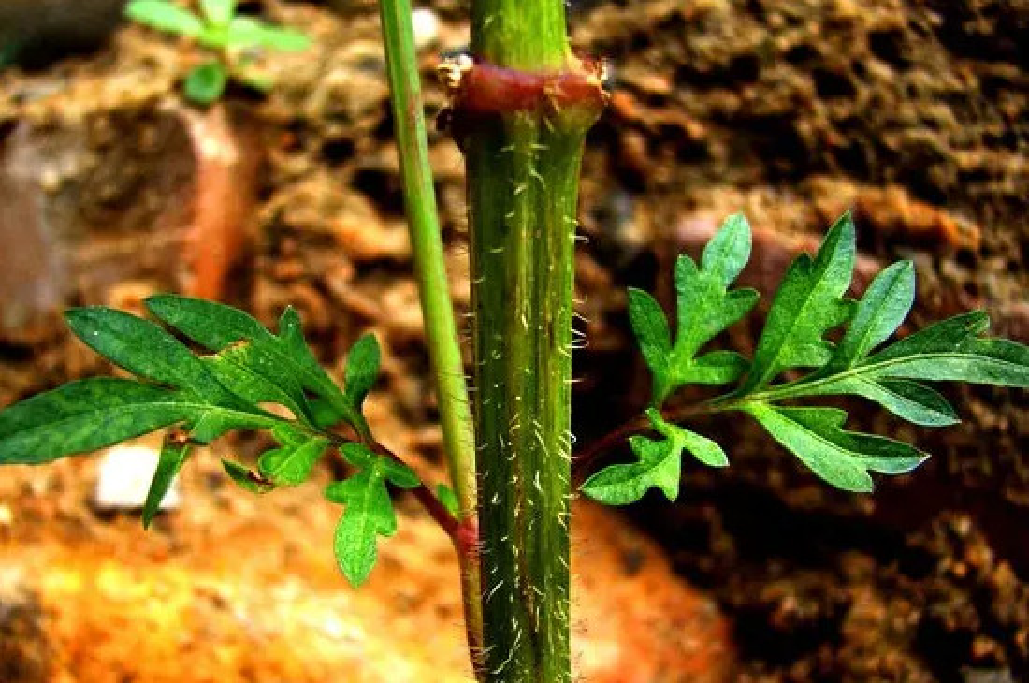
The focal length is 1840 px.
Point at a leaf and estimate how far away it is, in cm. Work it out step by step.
Position in the image: (262, 352)
Opposite edges: (156, 296), (362, 418)
Size in the image = √((362 − 156)² + (418 − 296)²) = 239 px
Real size ≈ 2.2 cm
Depth = focal length × real size / size in the image = 1840 × 2.2 / 239 = 16.9 cm
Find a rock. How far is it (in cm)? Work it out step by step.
Position in the image: (130, 479)
Opposite edges: (98, 478), (176, 483)
Size in the image = √((176 − 98)² + (483 − 478)²) = 78 px
Real size ≈ 1.1 cm
Depth = focal length × real size / size in the image = 1840 × 1.1 / 78 = 25.9 cm
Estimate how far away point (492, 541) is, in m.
0.172
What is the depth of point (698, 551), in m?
0.254
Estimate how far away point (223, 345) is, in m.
0.171
